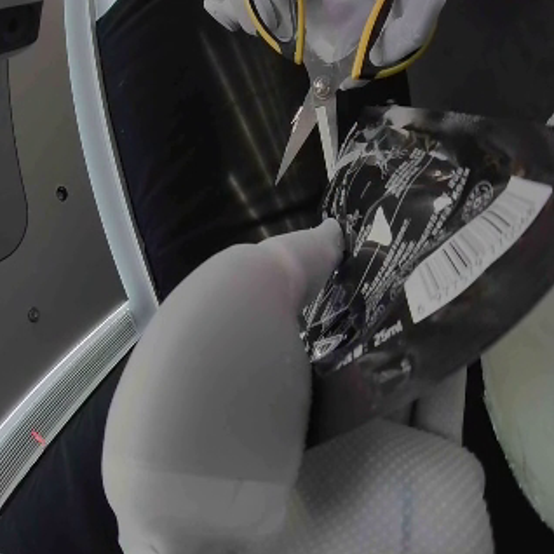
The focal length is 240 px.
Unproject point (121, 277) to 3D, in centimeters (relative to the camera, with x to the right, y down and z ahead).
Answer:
(-97.3, 0.0, 128.7)

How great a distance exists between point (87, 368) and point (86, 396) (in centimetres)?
13.2

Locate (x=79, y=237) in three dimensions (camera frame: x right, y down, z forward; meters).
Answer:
(-1.116, -0.182, 1.055)

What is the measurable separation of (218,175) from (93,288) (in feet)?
3.000

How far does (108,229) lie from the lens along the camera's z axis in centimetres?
119.5

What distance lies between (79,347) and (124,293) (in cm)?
39.4

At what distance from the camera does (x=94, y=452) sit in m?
0.747

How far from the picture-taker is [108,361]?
121.1 cm

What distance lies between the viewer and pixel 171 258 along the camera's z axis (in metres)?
1.389

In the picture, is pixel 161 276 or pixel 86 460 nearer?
pixel 86 460

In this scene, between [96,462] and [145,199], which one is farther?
[145,199]

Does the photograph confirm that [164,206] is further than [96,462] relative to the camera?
Yes

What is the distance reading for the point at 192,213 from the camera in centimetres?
128.6

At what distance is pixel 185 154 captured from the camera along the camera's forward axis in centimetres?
118.9

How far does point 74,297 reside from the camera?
104.1 cm

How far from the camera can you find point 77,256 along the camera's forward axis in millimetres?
1053

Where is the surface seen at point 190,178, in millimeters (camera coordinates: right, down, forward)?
(-481, -442, 1226)

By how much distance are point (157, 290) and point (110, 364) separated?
504mm

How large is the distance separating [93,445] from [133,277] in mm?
833

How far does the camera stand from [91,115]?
40.58 inches

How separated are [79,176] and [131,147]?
0.342 metres
